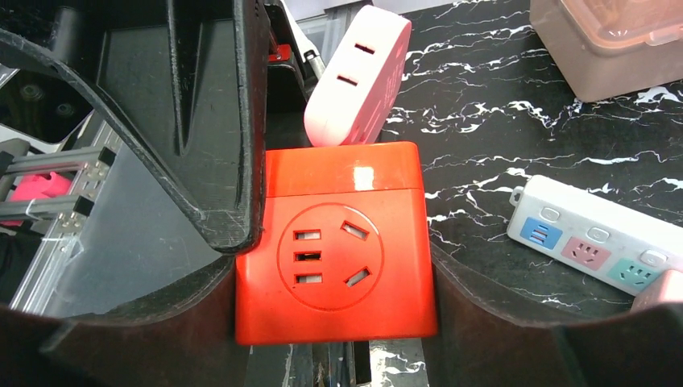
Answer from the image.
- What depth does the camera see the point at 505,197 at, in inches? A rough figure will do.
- 17 in
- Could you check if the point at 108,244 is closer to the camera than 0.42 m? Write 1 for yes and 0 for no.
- 0
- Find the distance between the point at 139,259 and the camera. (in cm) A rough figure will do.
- 55 cm
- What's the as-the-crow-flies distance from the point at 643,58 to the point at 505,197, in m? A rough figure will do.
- 0.20 m
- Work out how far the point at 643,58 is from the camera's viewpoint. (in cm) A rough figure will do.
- 37 cm
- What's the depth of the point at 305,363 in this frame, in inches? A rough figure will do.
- 16 in
